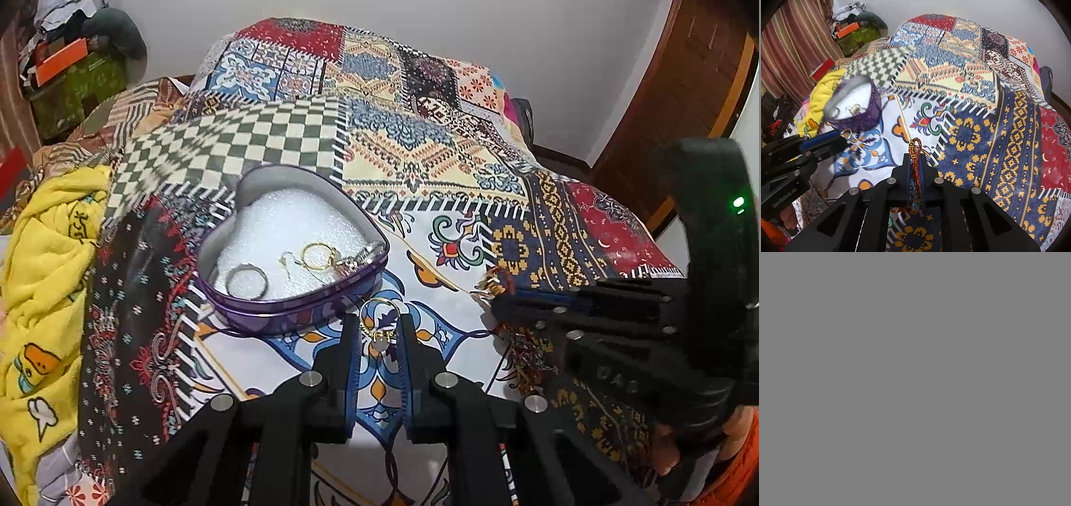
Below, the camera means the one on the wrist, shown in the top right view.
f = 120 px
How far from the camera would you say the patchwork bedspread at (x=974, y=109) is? 13.7 cm, roughly.
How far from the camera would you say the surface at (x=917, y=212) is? 10.3 cm, roughly.
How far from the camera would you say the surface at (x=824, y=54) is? 110.0 cm, roughly.
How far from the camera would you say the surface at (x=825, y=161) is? 13.8 cm, roughly.
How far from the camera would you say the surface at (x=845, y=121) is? 14.6 cm, roughly.
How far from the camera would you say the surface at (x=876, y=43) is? 81.7 cm, roughly.
